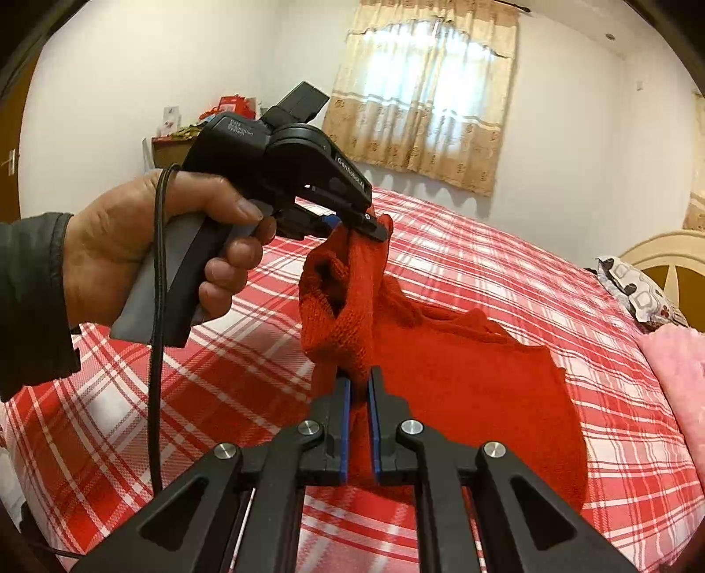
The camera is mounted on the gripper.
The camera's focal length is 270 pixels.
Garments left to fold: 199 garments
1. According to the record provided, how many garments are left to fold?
There are 199 garments left to fold.
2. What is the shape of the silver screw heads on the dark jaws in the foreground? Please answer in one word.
Round
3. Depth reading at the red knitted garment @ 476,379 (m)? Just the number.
0.255
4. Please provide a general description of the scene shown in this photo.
The photo shows a bedroom in which a hand in a dark sleeve holds a black and grey handheld gripper over a bed with a red and white plaid cover. The device and a pair of dark jaws in the foreground are at a red knitted item on the bed. A patterned curtain hangs against a white wall in the background.
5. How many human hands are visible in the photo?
There is one human hand visible.
